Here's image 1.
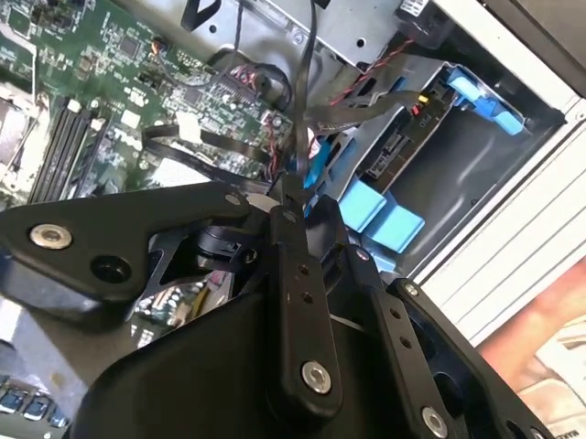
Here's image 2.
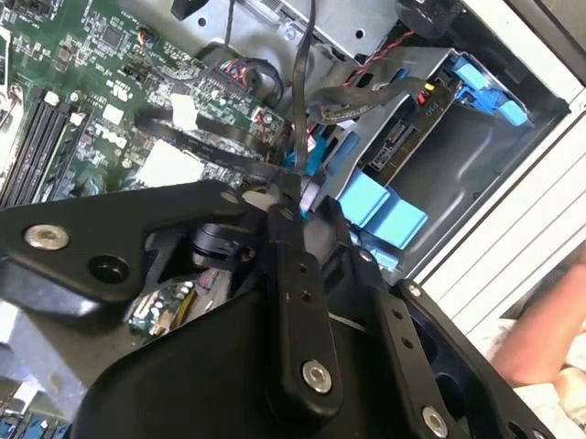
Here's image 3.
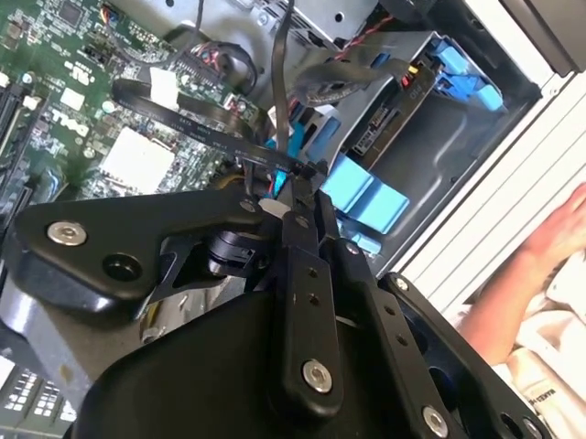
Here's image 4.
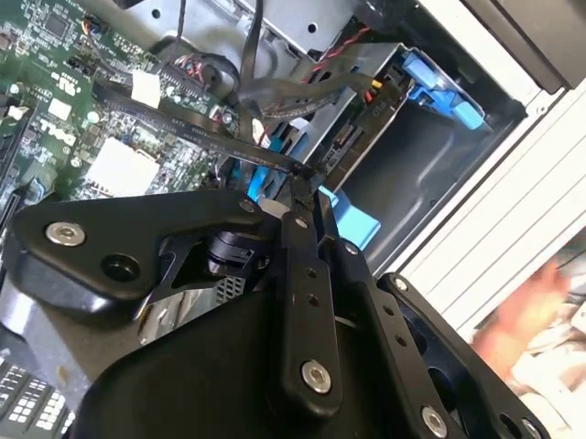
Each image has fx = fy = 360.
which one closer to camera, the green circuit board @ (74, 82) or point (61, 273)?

Point (61, 273).

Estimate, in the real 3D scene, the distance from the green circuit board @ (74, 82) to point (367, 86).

22.6 cm or so.

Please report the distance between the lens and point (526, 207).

Maybe 39.3 cm.

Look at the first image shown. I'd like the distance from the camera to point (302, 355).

6.7 cm, roughly.

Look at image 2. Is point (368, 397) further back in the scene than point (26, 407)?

no

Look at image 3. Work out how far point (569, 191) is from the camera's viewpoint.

Approximately 45.0 cm.

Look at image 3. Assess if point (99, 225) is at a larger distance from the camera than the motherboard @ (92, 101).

no

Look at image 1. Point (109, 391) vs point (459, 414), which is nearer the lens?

point (109, 391)

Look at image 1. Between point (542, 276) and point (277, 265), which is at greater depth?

Point (542, 276) is further.

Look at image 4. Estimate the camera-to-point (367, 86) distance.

About 16.1 cm.

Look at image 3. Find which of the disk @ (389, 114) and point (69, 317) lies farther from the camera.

The more distant is the disk @ (389, 114).

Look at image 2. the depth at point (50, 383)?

6.2 cm, roughly.

